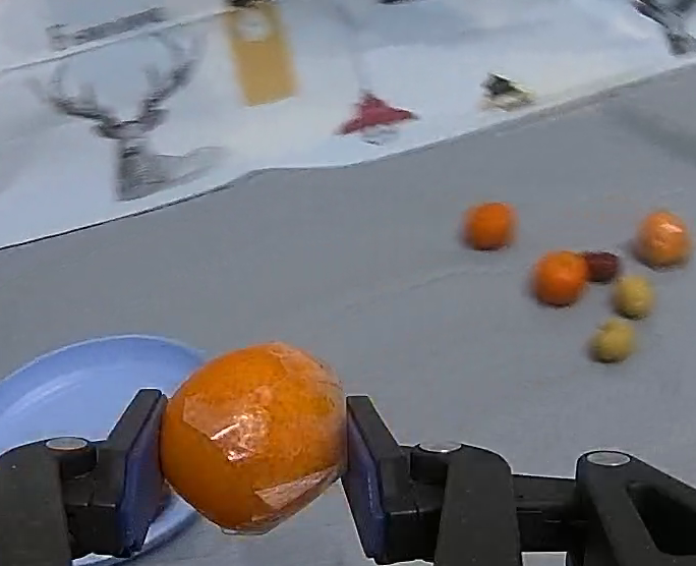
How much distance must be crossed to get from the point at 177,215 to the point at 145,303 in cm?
13.1

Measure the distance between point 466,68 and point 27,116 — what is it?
0.48 m

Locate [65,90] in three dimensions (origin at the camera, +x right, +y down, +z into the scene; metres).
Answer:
(-0.305, -0.209, 0.772)

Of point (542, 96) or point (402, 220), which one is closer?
point (402, 220)

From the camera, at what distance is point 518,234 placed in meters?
0.59

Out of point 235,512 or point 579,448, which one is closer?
point 235,512

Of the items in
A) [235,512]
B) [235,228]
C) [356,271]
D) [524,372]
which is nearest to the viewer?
[235,512]

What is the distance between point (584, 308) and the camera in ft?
1.67

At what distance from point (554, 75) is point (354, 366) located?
1.404 ft

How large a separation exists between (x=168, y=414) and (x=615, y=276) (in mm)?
456

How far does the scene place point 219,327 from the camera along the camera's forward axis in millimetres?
564

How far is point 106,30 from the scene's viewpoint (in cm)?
77.0

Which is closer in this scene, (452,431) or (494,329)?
(452,431)

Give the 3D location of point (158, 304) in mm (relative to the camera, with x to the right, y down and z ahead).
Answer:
(-151, 18, 599)

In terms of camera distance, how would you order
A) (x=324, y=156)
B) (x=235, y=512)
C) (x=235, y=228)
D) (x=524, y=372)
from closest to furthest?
(x=235, y=512)
(x=524, y=372)
(x=235, y=228)
(x=324, y=156)

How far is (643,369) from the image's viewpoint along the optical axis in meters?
0.46

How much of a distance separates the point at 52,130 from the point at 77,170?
0.181 ft

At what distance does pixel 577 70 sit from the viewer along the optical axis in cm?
76.3

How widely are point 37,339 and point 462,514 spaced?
0.57 meters

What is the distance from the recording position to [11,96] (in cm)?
75.5

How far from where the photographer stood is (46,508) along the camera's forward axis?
78 mm

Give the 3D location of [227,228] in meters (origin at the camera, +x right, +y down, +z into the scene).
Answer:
(-0.107, -0.048, 0.671)

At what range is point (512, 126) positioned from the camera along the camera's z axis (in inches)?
28.32
